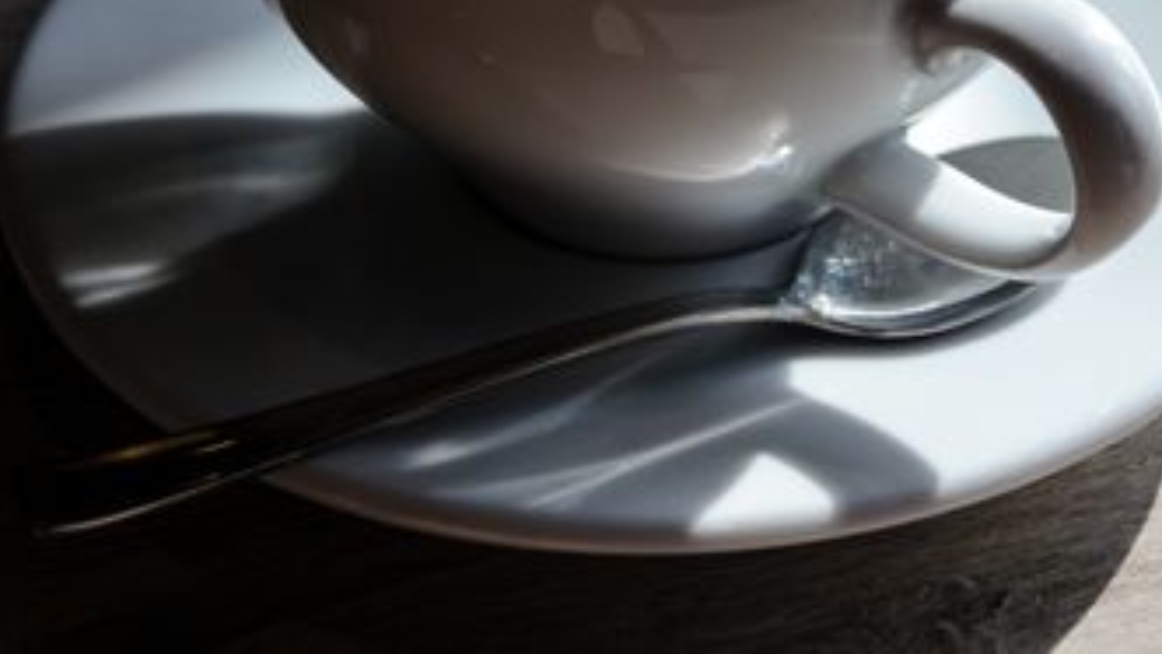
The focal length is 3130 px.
**Question:** The cup handle at (1072, 103): less than 200 mm from camera? Yes or no?
**Answer:** No.

**Question:** Does the white coffee cup lie beyond 500 mm of the camera? Yes or no?
**Answer:** No.

**Question:** What's the z-distance of the white saucer from the camera? Roughly is fine.
**Answer:** 326 mm.

**Question:** Estimate, in the real 3D scene, the distance from the white saucer at (663, 438) to the metal spoon at (306, 428). Roughly is fine.
**Answer:** 37 mm.

**Question:** Let me know the depth of the surface at (1153, 5). Roughly is fine.
**Answer:** 388 mm.

**Question:** depth of the surface at (407, 176)
Roughly is fine.
**Answer:** 373 mm.

